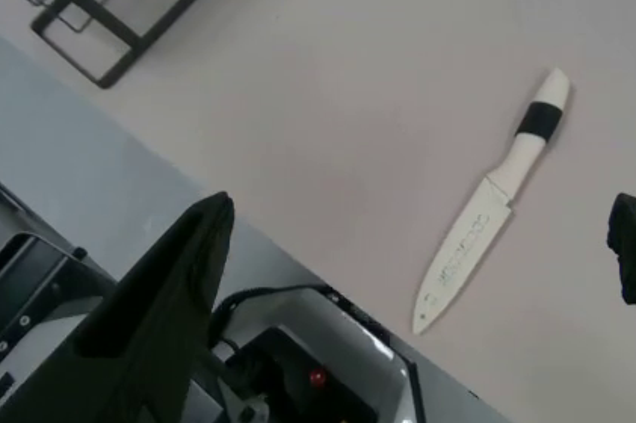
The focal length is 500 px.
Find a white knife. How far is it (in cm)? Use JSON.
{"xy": [481, 219], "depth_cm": 32.3}
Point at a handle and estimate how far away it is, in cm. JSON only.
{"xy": [541, 117], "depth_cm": 32.1}
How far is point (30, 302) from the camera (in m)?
0.41
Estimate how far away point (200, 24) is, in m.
0.42
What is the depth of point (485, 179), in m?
0.33
